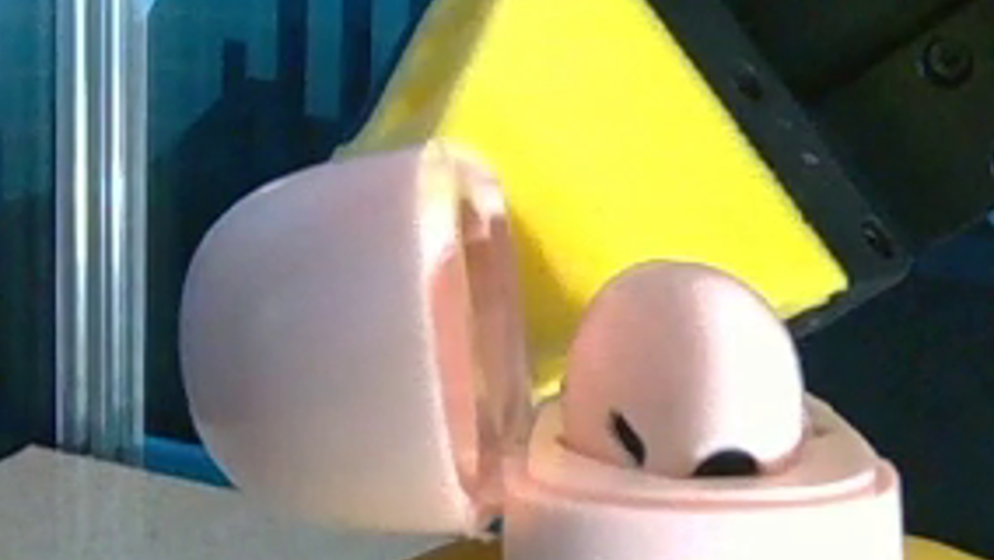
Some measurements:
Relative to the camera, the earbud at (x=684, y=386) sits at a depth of 65 mm.
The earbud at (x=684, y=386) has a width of 12 mm.
